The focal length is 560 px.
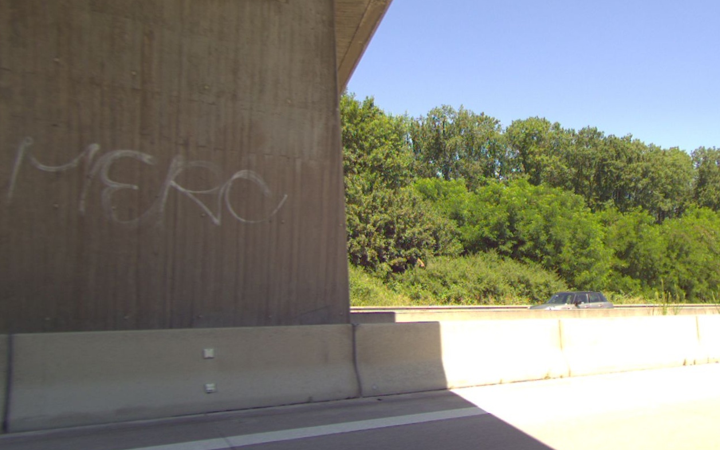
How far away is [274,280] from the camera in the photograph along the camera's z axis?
7.56 m

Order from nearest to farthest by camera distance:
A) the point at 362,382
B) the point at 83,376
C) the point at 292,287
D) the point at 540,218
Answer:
1. the point at 83,376
2. the point at 362,382
3. the point at 292,287
4. the point at 540,218

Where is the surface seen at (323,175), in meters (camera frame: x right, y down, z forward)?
(-0.49, -0.64, 7.86)

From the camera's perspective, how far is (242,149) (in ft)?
24.3

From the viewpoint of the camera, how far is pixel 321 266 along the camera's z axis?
7846 mm

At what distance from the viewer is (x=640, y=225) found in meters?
43.9

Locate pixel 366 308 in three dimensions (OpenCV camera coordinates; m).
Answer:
(0.11, 1.38, 9.62)

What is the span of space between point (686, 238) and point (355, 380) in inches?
1766

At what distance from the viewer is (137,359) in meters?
5.96

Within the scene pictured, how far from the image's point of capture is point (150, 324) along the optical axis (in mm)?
6959

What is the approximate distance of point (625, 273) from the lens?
4306 centimetres

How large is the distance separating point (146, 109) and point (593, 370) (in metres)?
7.08

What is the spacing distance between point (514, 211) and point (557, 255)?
5077 mm

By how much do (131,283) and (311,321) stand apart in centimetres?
229

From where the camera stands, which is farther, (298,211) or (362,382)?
(298,211)

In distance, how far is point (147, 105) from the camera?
6.97 meters

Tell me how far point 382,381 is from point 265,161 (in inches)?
121

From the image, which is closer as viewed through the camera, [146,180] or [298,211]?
[146,180]

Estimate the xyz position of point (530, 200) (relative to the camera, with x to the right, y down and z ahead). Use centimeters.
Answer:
(1424, -201, 4642)

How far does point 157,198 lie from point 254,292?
5.25ft

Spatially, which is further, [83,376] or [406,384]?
[406,384]

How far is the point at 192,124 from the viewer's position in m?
7.12

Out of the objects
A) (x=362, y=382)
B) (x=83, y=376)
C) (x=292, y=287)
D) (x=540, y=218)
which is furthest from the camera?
(x=540, y=218)
